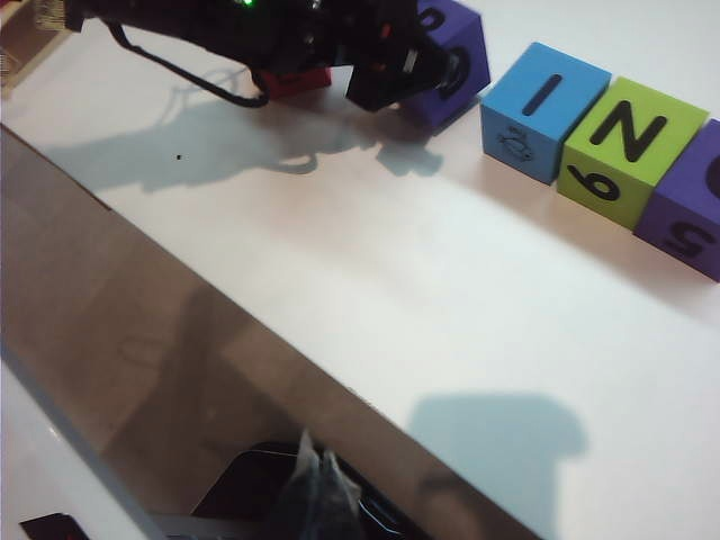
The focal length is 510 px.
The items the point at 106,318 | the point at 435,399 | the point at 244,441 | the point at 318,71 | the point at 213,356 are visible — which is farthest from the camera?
the point at 106,318

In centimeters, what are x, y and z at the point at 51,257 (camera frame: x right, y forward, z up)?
(-89.7, 146.3, 3.2)

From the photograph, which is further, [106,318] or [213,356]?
[106,318]

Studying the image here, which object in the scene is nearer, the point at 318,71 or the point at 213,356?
the point at 318,71

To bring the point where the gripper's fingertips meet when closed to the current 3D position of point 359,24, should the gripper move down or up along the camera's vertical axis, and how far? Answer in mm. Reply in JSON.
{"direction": "up", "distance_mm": 153}

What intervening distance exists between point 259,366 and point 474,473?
3.124 feet

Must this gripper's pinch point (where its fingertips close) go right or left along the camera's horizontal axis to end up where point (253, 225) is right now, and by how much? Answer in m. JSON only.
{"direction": "left", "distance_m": 0.071}

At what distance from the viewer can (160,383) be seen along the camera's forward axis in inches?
47.92

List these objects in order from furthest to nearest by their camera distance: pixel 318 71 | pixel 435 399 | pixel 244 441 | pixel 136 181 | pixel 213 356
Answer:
pixel 213 356
pixel 244 441
pixel 136 181
pixel 318 71
pixel 435 399

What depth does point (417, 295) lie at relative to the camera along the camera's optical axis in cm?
31.3

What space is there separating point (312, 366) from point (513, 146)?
182 millimetres

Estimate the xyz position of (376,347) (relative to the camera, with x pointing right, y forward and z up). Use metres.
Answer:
(0.006, 0.307, -0.047)

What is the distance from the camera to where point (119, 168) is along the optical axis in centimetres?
41.8

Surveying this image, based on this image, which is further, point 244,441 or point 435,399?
point 244,441

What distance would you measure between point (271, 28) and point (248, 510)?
3.190 feet

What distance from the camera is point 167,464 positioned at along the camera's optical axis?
44.85 inches

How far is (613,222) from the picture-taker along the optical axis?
0.30m

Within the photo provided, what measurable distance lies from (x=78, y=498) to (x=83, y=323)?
1.15 metres

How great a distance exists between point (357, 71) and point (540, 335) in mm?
173

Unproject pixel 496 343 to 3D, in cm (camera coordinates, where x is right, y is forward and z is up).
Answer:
(7.4, 29.0, -4.3)

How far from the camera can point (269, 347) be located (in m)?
1.18

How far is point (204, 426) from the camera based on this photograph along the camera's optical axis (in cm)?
114.7

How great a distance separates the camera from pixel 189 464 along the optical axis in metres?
1.12

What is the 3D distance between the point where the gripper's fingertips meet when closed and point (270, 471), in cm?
101.5

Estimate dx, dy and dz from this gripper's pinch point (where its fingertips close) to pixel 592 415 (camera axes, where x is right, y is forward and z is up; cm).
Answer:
(12.5, 16.9, -3.9)

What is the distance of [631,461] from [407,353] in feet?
0.41

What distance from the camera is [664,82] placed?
0.32 meters
